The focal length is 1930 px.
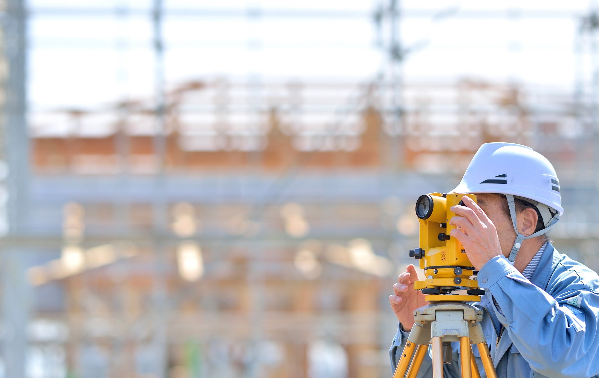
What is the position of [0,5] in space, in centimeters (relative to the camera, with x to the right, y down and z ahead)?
(-272, -167, 1754)

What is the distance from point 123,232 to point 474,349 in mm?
14161

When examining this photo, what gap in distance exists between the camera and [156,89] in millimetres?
14426

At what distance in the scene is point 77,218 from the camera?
75.7 feet

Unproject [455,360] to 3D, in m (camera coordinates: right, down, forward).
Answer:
(0.33, 0.36, 4.05)

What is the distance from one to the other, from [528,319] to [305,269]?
19.7 m

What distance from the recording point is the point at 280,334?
22988 millimetres

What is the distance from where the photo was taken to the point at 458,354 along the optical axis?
403cm

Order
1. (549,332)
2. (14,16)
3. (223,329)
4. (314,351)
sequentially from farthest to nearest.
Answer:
(314,351)
(223,329)
(14,16)
(549,332)

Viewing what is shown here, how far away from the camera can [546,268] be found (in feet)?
12.4

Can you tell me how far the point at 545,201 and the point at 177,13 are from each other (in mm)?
12226

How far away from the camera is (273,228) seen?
22823 millimetres

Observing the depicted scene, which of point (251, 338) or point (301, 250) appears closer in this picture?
point (251, 338)

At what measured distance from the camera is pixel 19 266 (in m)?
17.3

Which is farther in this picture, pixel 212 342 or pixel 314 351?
pixel 314 351

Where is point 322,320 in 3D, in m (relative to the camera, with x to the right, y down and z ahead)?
(0.26, 1.49, 21.85)

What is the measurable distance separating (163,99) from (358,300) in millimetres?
9828

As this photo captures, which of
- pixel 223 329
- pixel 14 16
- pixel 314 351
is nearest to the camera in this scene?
pixel 14 16

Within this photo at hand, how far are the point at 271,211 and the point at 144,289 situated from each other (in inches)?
102

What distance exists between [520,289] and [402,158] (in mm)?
12560

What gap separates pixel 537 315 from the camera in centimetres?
331

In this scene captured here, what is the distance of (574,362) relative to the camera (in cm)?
335

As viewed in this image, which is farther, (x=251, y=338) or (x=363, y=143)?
(x=363, y=143)
